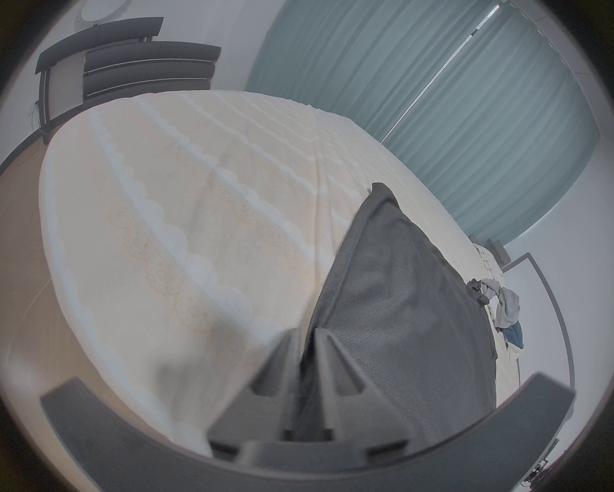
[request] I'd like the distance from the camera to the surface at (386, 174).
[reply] 45.5 centimetres
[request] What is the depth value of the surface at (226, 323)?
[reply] 8.4 centimetres
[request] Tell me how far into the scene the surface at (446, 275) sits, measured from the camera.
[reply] 24.2 centimetres
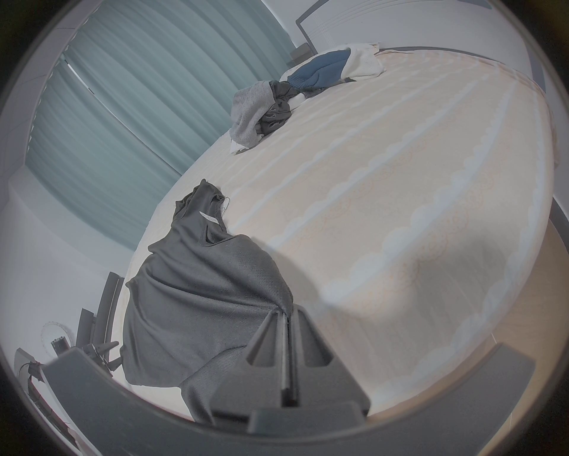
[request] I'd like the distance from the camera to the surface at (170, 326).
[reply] 15.6 centimetres
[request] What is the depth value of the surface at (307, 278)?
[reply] 12.0 centimetres
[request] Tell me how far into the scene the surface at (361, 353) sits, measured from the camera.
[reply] 7.2 centimetres
